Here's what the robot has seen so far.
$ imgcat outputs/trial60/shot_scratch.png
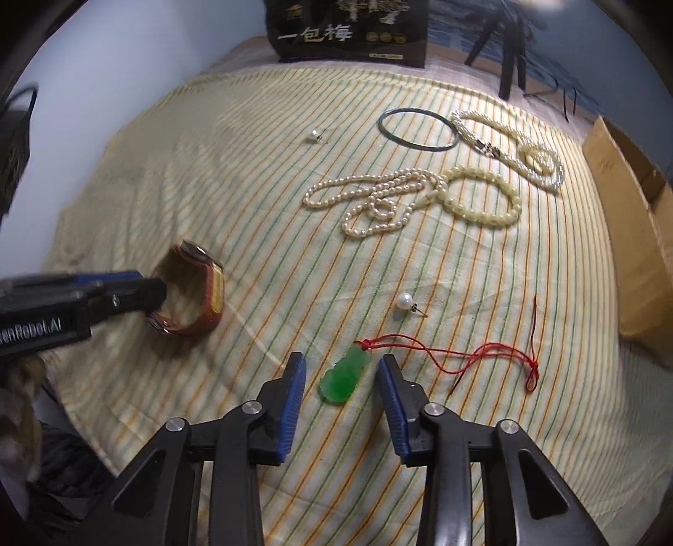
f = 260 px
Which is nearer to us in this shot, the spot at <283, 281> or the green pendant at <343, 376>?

The closer one is the green pendant at <343, 376>.

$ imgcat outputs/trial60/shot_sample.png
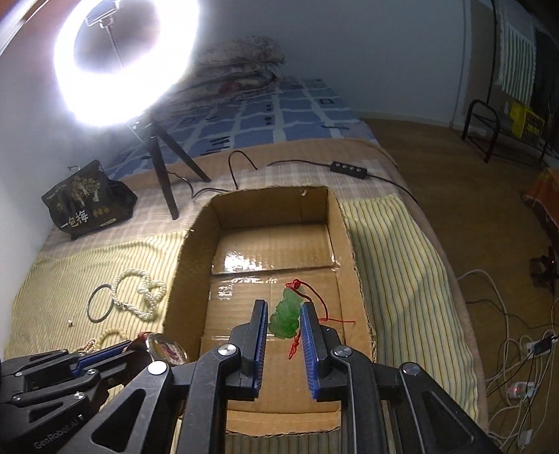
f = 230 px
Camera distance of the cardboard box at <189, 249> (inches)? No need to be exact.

10 inches, roughly.

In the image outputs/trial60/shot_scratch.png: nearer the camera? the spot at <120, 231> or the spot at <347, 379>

The spot at <347, 379>, it seems.

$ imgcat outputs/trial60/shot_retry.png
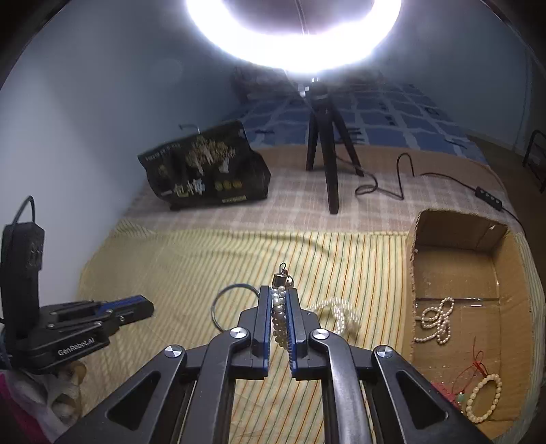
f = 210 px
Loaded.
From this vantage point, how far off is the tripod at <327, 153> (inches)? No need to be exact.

The depth is 11 inches.

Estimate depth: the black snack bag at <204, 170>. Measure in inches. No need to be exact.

Somewhere near 13 inches.

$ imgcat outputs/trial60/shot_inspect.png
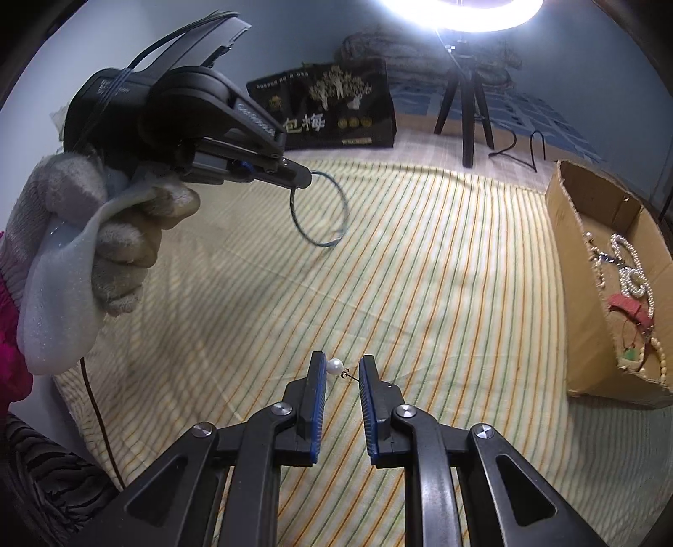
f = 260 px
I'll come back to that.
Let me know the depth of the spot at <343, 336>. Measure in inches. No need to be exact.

It's 7 inches away.

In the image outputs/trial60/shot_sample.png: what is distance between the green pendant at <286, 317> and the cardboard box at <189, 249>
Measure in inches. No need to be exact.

~7 inches

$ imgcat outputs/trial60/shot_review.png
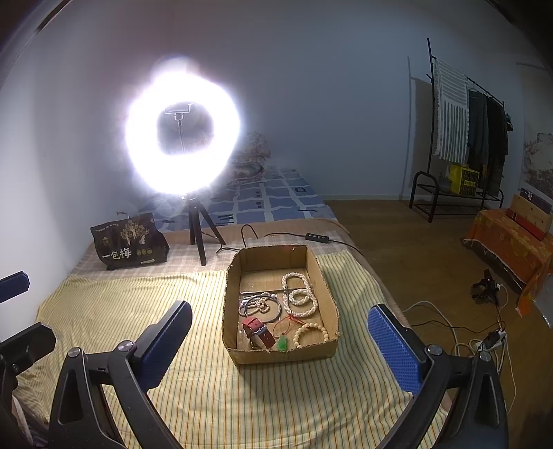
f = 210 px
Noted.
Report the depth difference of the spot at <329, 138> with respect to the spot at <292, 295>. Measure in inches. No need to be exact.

The spot at <329, 138> is farther by 48 inches.

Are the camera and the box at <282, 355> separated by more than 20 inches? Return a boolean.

false

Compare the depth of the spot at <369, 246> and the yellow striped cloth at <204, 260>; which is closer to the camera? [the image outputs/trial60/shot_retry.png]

It's the spot at <369, 246>.

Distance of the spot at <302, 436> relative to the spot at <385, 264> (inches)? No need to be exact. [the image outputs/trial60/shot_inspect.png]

The distance is about 7 inches.

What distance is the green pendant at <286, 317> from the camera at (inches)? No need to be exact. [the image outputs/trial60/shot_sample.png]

Roughly 5 inches.

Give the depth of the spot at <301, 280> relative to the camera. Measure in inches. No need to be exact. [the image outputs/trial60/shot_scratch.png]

6 inches or so.

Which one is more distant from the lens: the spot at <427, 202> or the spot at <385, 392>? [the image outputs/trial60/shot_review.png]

The spot at <427, 202>, it's more distant.

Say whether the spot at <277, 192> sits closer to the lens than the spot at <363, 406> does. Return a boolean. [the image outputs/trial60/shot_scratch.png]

false

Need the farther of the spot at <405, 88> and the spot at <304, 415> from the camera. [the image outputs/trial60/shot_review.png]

The spot at <405, 88> is further.

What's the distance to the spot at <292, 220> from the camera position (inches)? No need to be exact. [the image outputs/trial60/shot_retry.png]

That's 13 inches.

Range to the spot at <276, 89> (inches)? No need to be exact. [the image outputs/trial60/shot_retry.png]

Its depth is about 33 inches.

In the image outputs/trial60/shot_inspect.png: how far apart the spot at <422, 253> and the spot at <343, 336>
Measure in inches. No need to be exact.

~4 inches

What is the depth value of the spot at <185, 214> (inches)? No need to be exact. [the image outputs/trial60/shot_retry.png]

Around 16 inches.

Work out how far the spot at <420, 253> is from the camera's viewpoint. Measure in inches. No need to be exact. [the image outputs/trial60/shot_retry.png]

I'd say 9 inches.

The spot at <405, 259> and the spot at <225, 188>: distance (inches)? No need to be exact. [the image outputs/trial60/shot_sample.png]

Roughly 13 inches.

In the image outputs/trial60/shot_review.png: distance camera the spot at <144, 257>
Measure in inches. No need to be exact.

21 inches, roughly.

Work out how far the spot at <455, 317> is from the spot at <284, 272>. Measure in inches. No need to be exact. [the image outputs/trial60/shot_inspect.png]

The distance is about 6 inches.

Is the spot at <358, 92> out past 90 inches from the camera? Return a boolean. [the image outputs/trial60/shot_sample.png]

false

